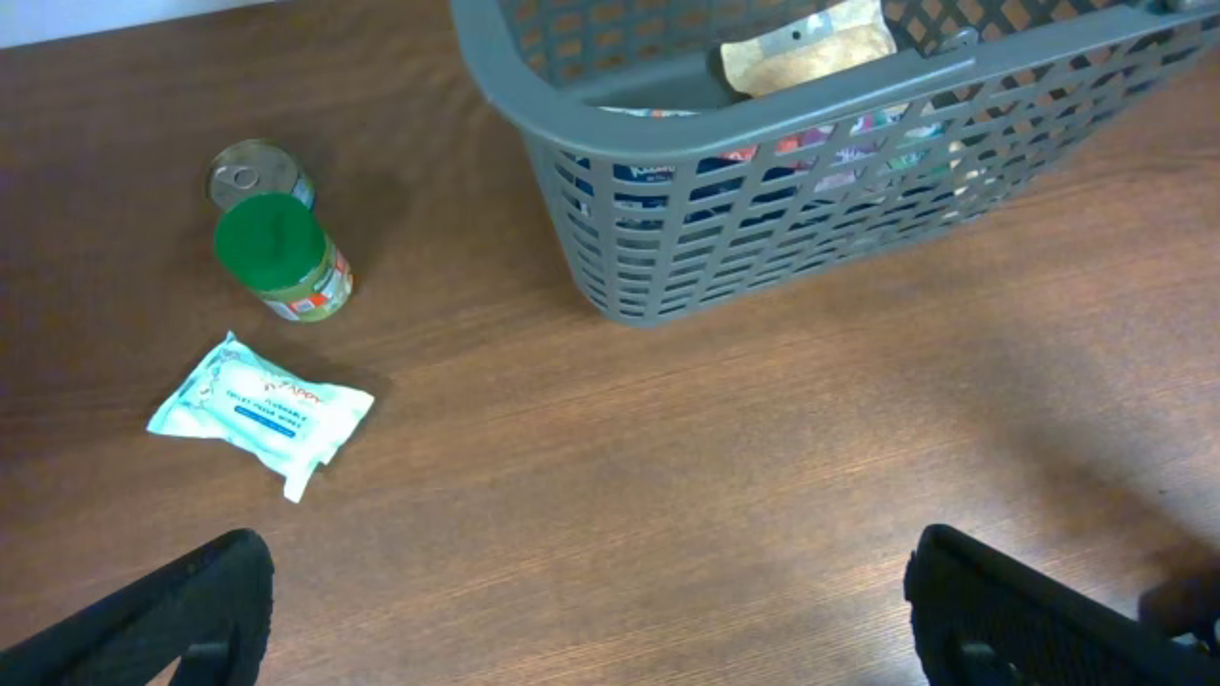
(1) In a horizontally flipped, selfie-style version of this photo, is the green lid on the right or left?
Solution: right
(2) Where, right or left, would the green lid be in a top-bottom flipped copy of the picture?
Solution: left
